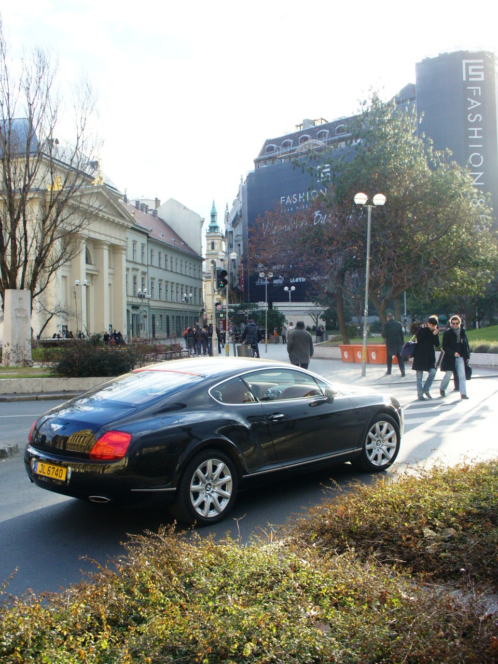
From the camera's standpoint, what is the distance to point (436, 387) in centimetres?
1702

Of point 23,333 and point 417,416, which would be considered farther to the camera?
point 23,333

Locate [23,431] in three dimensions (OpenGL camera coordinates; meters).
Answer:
(-3.85, -1.70, -10.24)

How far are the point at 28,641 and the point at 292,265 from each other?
41229 millimetres

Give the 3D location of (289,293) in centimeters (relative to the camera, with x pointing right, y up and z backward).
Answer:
(461, 432, -6800)

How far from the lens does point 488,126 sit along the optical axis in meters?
65.3

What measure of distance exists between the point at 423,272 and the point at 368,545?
28.8 metres

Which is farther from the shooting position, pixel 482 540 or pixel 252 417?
pixel 252 417

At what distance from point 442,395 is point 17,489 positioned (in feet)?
34.6

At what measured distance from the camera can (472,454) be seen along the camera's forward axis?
7781 mm

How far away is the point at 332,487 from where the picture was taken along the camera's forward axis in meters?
6.46

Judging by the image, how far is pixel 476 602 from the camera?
2.77m

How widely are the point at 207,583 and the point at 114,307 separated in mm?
63693

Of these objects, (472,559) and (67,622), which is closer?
(67,622)

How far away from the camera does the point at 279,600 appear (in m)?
2.88

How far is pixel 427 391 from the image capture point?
45.4 feet

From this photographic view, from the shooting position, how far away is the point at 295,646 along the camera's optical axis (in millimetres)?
2459

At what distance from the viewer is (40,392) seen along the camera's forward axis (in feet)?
53.6

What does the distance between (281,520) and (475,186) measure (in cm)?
6712

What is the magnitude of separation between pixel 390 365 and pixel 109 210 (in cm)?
4578

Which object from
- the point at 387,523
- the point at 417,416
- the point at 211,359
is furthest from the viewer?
the point at 417,416

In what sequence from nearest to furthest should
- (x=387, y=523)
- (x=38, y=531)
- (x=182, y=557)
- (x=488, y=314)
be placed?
(x=182, y=557) → (x=387, y=523) → (x=38, y=531) → (x=488, y=314)

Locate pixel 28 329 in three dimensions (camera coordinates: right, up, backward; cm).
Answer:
(-820, 11, -2234)
